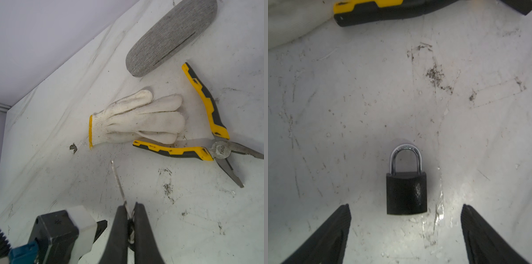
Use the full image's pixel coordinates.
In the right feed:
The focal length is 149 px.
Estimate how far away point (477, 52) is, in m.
0.13
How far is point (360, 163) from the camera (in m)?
0.12
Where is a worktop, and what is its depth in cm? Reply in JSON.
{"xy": [291, 137], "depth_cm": 12.1}
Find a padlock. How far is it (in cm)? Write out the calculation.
Location: (407, 194)
Edges: (386, 179), (426, 178)
Size in pixels = sqrt((426 - 386)^2 + (179 - 178)^2) = 40 px
Physical size ≈ 3.1 cm
Depth = focal length * physical size / size in pixels = 149 * 3.1 / 40 = 11.5 cm
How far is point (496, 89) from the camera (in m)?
0.13
